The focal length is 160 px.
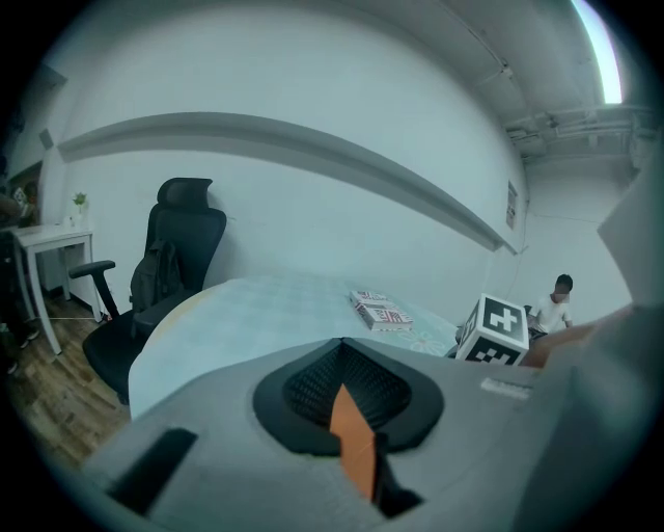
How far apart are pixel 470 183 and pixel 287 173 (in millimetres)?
1358

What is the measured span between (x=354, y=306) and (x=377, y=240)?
53.2 cm

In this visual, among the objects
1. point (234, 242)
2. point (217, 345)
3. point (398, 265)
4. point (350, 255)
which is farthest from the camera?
point (398, 265)

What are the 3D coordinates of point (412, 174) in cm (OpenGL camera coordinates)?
(46.4, 54.0, -80.3)

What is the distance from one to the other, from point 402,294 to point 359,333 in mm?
841

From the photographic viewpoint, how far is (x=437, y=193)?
0.94m

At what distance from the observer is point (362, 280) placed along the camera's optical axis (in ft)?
3.34

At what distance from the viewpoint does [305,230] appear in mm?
851

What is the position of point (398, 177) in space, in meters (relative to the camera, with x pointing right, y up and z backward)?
(0.418, 0.569, -0.902)

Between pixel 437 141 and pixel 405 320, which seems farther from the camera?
pixel 437 141

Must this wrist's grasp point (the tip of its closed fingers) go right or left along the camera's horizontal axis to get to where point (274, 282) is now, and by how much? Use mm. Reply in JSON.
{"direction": "left", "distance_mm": 273}

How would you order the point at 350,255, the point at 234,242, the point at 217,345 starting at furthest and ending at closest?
the point at 350,255, the point at 234,242, the point at 217,345

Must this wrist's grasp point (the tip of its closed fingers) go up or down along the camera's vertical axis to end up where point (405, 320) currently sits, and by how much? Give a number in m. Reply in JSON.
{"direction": "down", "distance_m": 0.140}

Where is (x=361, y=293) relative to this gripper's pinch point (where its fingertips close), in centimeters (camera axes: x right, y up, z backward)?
(11.2, -7.6, -57.4)

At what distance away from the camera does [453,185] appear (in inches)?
34.88

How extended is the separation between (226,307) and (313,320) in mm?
255

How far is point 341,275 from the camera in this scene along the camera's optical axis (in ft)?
3.18

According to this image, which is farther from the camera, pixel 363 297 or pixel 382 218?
pixel 382 218

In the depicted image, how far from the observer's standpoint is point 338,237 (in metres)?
0.91

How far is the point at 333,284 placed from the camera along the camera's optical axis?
0.84m

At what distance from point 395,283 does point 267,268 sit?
876 millimetres

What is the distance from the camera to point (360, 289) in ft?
2.86

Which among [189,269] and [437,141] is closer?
[189,269]

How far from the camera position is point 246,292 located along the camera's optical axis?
501 mm

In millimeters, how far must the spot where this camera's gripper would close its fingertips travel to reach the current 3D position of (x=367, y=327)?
400

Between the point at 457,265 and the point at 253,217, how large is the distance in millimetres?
1702

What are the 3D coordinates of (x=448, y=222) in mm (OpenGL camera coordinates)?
(971, 355, -1139)
